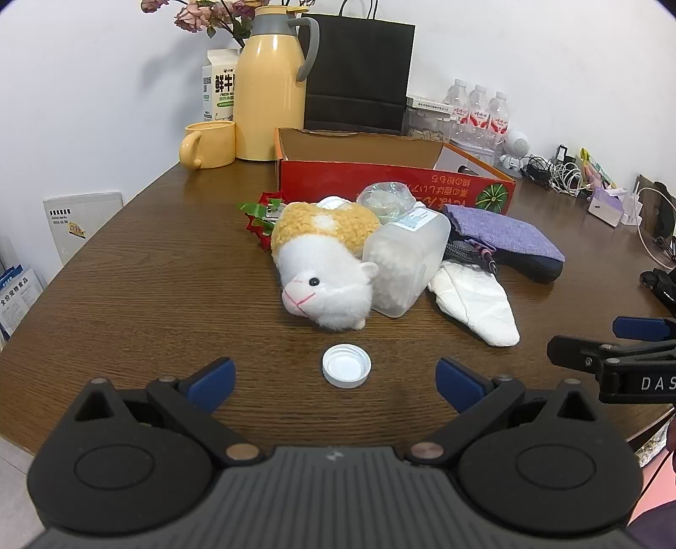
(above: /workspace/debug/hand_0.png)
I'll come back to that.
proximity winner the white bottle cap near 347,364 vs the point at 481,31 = The white bottle cap near 347,364.
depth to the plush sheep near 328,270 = 20 centimetres.
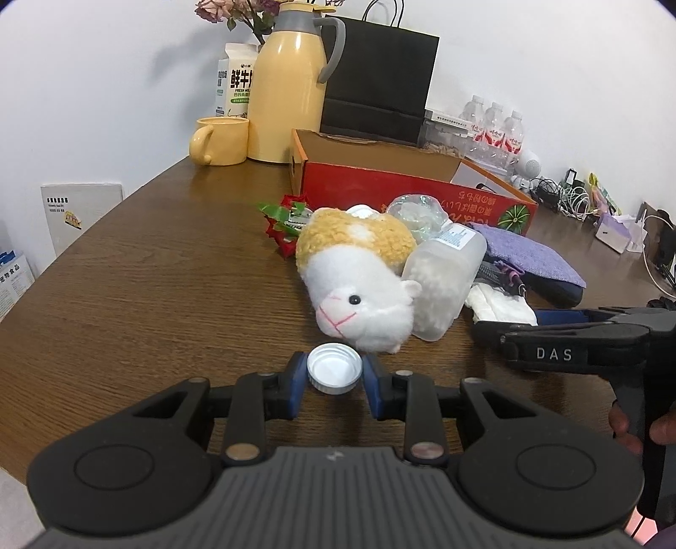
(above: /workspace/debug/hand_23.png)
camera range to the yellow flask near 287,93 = 46 centimetres.
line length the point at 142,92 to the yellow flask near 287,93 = 52 centimetres.
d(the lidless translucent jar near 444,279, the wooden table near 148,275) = 22 centimetres.
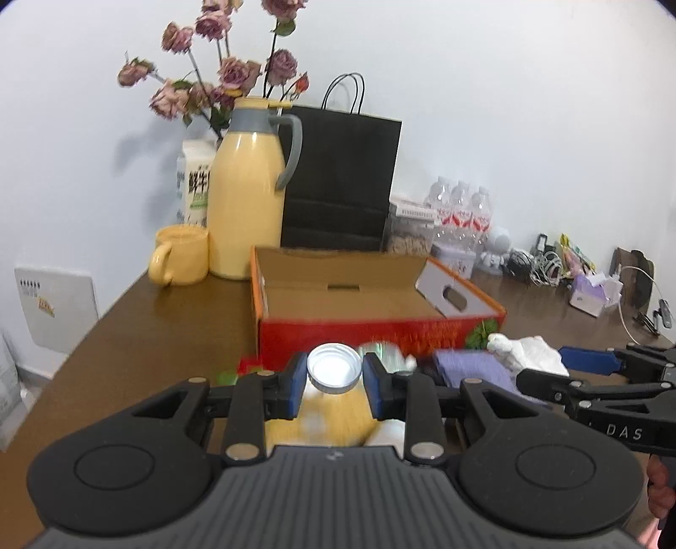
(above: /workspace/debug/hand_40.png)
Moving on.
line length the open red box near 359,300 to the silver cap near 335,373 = 40 centimetres.
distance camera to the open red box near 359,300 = 53 centimetres.
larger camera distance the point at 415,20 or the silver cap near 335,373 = The point at 415,20.
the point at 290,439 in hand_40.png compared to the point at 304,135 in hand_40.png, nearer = The point at 290,439 in hand_40.png.
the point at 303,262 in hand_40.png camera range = 52 centimetres.
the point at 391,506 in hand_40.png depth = 4 centimetres.
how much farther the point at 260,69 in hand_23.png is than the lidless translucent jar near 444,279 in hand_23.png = 25 centimetres.
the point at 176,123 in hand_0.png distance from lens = 71 centimetres.
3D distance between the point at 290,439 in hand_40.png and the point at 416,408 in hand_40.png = 14 centimetres.
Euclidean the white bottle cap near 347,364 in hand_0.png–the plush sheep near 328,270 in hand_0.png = 6 centimetres.
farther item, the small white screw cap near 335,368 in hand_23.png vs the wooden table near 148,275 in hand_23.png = The wooden table.
